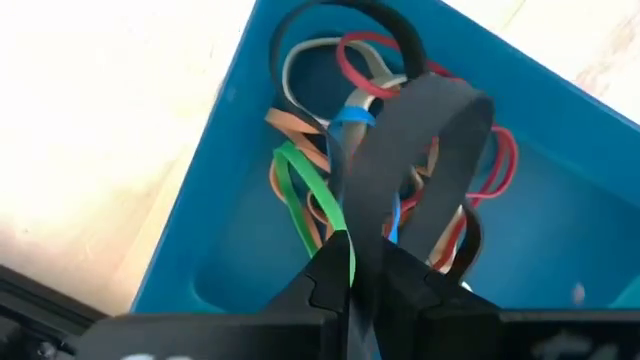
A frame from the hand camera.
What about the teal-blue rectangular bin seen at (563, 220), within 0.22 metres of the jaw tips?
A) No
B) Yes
B) Yes
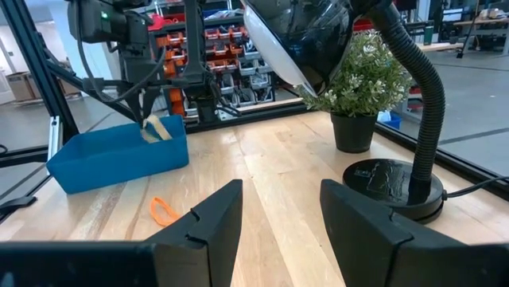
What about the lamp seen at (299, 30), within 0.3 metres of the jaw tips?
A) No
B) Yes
B) Yes
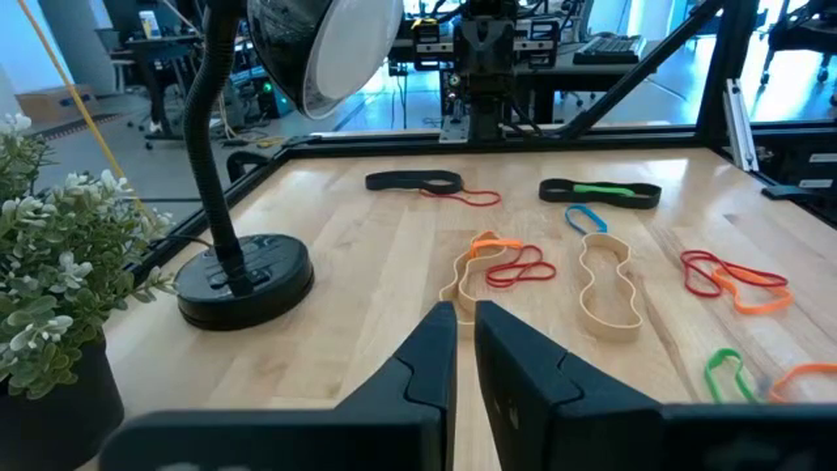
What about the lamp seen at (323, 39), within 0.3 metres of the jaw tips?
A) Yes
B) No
A) Yes
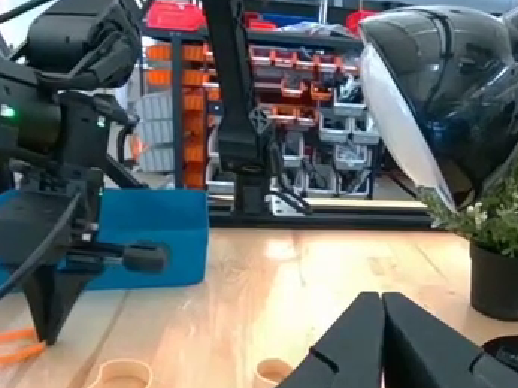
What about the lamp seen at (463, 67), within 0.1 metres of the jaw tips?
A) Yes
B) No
B) No
